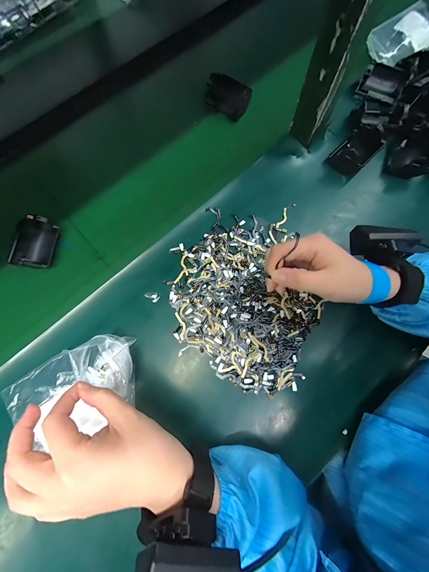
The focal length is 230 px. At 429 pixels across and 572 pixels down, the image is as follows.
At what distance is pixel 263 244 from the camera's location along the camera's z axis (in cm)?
34.1

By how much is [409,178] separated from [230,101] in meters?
0.32

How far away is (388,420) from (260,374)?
0.13 m

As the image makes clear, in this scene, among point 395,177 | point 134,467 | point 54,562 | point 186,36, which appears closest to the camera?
point 134,467

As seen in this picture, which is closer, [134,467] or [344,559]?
[134,467]

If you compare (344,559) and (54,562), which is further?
(54,562)

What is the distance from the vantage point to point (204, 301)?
12.41 inches

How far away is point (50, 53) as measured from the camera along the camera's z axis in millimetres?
547

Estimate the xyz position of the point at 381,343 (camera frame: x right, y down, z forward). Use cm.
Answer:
(22.4, 7.7, 30.9)

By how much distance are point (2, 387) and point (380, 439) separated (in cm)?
43.8

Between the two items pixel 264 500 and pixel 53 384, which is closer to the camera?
pixel 264 500

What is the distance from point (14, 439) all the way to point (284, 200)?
0.41 metres

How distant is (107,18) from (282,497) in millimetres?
987

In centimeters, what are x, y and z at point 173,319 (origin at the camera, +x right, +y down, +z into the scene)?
(-5.6, 4.5, 31.3)

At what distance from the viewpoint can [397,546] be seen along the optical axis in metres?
0.17

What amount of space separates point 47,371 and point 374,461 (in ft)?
1.24

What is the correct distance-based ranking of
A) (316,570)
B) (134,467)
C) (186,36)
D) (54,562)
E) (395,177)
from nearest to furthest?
(134,467)
(316,570)
(54,562)
(395,177)
(186,36)

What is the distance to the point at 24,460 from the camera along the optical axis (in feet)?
0.56

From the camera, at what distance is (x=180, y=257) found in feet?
1.10

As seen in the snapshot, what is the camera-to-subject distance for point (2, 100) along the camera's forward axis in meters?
0.54

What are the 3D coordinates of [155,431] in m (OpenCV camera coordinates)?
(-0.052, 0.129, 0.204)

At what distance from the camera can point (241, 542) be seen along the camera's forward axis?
191 mm

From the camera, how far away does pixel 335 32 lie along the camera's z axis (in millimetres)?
254
